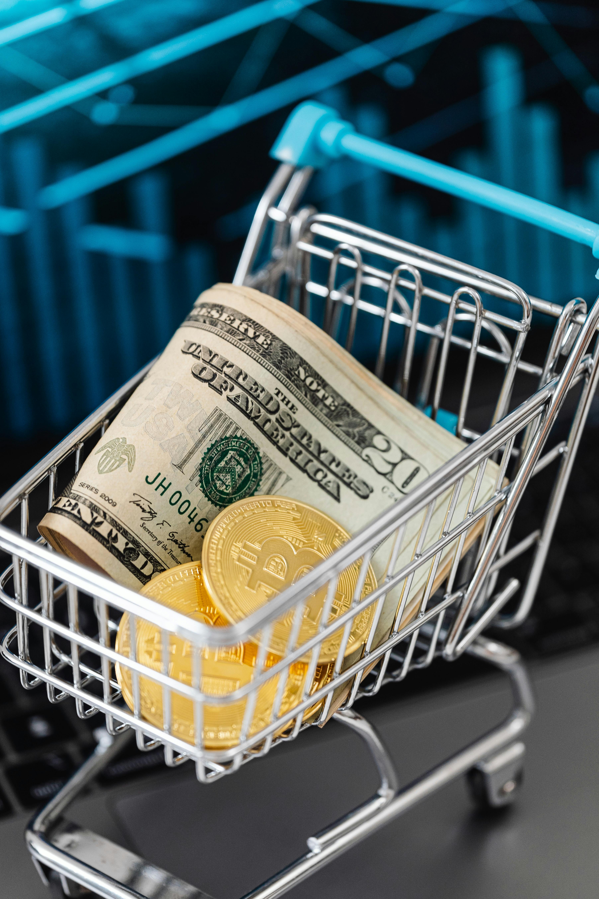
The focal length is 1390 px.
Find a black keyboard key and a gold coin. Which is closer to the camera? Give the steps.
Black keyboard key: at (132, 763), depth ≈ 35.2 cm
Gold coin: at (212, 665), depth ≈ 26.2 cm
Depths: 26.2 < 35.2
Closer to the camera: gold coin
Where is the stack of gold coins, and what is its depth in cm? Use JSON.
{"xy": [231, 597], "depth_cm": 26.3}
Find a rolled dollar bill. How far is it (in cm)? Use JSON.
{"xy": [248, 446], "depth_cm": 29.6}
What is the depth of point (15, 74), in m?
0.412
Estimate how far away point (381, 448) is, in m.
0.304
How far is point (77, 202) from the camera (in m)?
0.436
